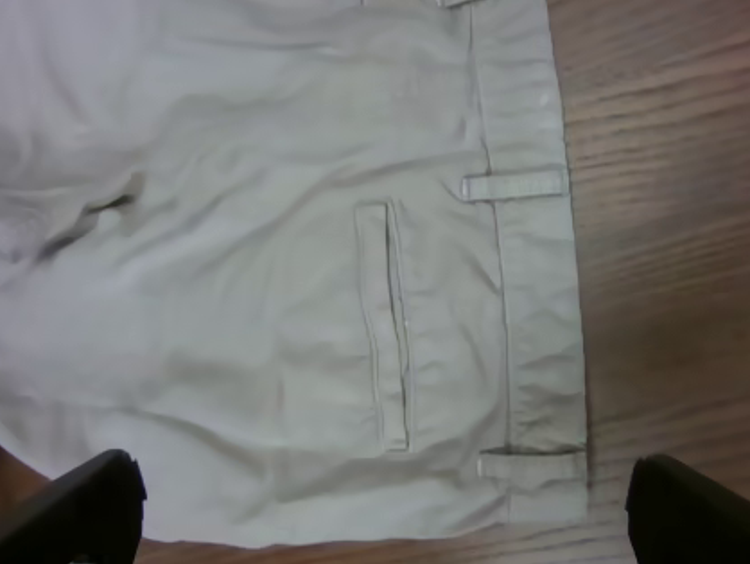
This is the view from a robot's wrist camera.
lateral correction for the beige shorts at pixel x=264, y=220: left by 0.076m
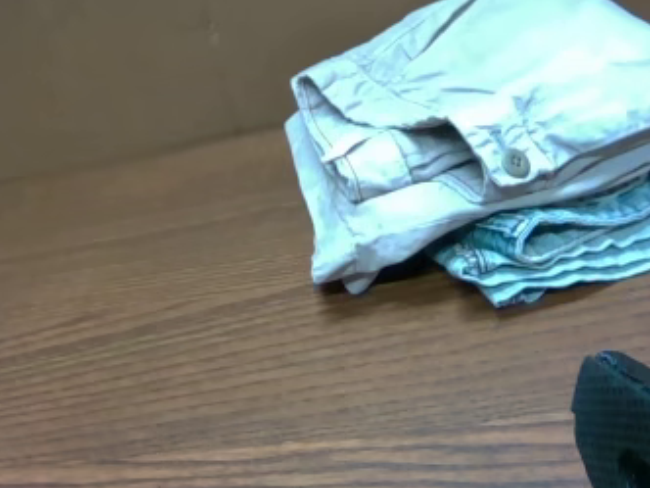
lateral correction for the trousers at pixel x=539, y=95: right by 0.148m
